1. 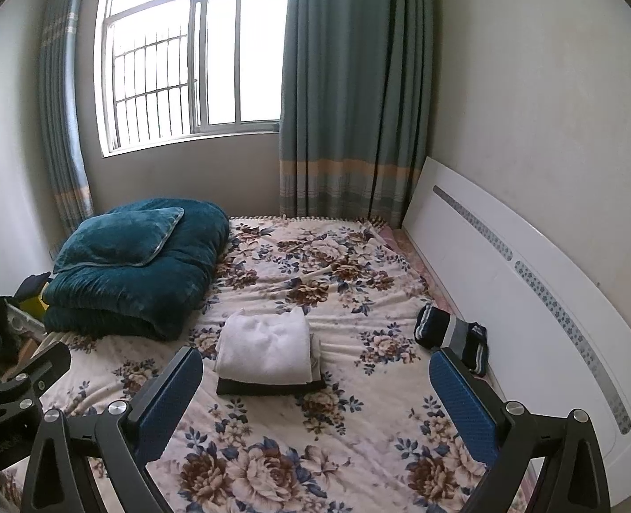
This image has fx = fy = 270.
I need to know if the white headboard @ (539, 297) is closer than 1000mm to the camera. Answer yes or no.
Yes
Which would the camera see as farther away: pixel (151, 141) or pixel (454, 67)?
pixel (151, 141)
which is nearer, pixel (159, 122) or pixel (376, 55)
pixel (376, 55)
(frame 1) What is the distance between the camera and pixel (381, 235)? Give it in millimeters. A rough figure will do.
1402
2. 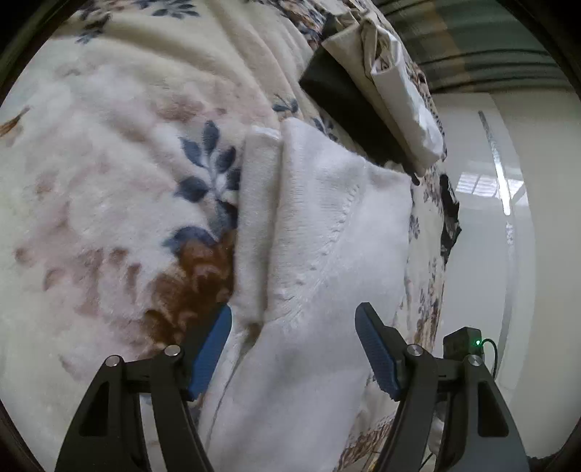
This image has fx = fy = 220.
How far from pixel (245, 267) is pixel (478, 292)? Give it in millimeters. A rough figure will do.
875
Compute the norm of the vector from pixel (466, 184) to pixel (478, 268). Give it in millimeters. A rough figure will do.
370
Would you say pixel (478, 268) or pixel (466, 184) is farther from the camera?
pixel (466, 184)
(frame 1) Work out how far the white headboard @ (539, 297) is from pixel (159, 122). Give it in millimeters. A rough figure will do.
2251
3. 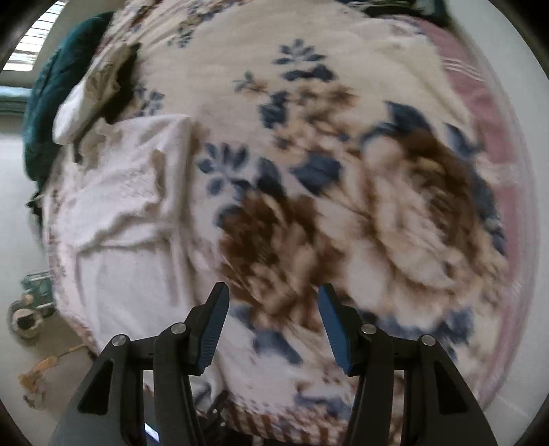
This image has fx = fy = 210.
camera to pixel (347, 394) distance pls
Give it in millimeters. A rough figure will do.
205
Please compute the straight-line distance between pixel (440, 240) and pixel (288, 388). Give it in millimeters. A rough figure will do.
264
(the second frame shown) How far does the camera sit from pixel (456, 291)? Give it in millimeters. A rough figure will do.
651
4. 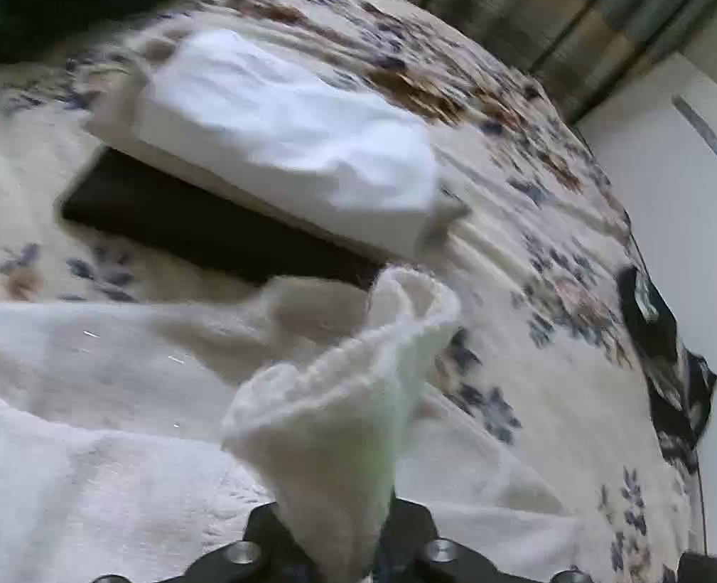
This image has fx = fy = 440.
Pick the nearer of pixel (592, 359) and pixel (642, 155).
pixel (592, 359)
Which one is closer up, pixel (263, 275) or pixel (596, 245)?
pixel (263, 275)
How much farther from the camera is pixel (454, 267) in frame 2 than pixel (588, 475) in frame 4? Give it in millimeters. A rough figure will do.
364
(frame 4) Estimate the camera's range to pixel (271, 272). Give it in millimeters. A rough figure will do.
273
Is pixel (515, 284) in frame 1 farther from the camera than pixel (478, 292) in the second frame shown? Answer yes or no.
Yes
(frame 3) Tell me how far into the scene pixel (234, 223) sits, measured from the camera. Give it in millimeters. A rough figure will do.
233
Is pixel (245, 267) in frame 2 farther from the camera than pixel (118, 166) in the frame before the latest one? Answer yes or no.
No
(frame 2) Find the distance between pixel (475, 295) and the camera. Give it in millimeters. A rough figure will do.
596
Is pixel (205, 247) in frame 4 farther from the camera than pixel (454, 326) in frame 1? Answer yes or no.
No
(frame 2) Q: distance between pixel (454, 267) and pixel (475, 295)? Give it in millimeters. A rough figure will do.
144
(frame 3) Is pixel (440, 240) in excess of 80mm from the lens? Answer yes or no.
Yes
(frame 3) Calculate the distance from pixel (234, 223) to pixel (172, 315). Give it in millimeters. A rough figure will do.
175
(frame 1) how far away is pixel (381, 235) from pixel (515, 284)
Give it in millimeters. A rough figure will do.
782
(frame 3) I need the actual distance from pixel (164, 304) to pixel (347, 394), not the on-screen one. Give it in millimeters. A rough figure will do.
291
